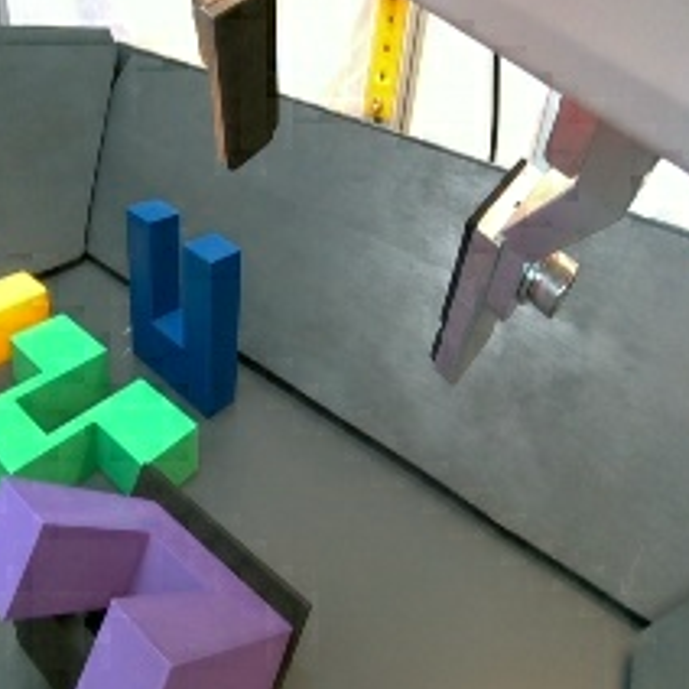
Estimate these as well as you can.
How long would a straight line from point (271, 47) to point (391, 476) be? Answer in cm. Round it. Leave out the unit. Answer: 28
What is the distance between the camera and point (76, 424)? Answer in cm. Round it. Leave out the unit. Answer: 32
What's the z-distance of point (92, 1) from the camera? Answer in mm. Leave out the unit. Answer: 671
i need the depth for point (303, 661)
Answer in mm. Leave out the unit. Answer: 270
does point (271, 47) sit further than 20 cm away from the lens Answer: no
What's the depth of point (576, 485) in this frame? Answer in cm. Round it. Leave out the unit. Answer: 35
